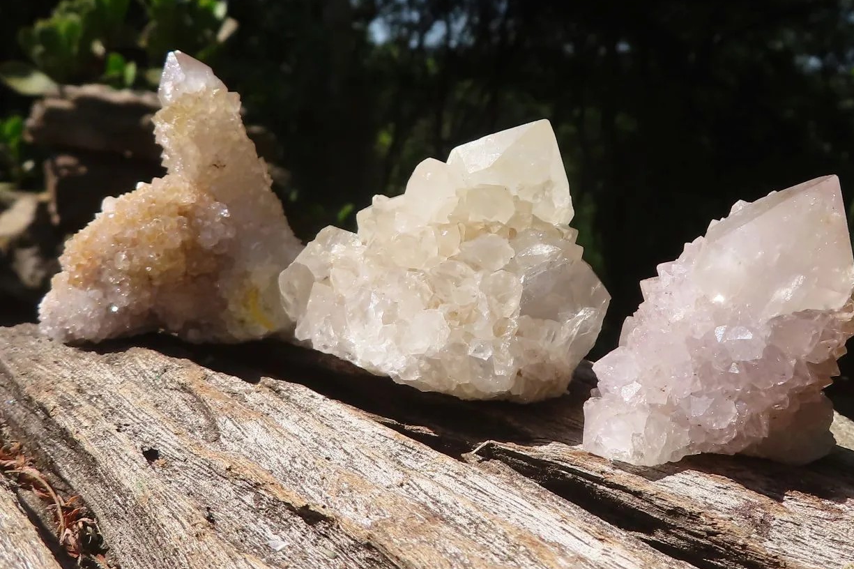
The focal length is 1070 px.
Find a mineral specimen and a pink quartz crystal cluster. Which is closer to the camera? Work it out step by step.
Mineral specimen: at (459, 277), depth ≈ 19.1 cm
Pink quartz crystal cluster: at (735, 339), depth ≈ 16.8 cm
Comparison: 16.8 < 19.1
Closer: pink quartz crystal cluster
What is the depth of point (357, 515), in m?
0.166
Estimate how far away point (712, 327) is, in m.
0.171
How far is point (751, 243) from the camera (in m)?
0.171
